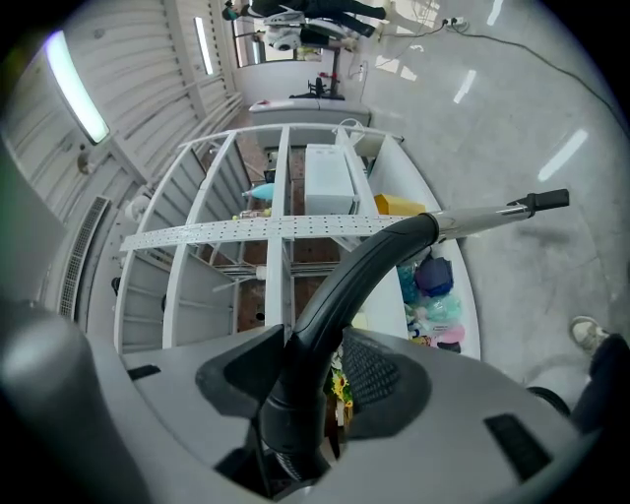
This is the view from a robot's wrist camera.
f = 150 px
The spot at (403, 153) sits 86.1 cm from the camera.
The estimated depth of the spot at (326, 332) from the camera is 10.0 cm.
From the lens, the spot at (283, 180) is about 67.2 cm away.
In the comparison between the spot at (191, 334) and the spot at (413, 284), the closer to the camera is the spot at (191, 334).
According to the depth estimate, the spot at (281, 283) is 48.0 cm from the camera.
